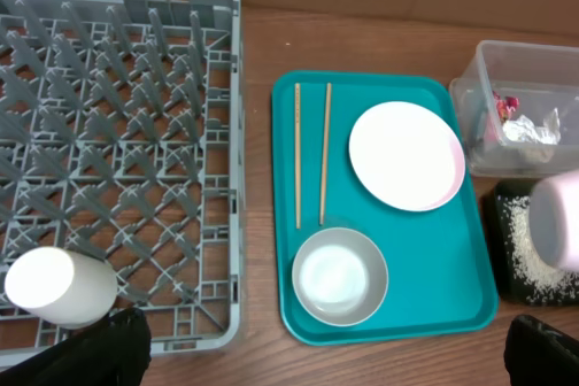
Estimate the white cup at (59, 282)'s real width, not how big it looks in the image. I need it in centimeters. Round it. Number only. 7
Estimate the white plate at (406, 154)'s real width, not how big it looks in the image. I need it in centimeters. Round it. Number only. 19
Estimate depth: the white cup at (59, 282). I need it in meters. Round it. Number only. 0.34
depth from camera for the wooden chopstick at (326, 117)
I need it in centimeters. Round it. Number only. 59
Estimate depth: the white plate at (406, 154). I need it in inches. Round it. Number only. 23
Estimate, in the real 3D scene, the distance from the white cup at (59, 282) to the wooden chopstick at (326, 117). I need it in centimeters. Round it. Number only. 40
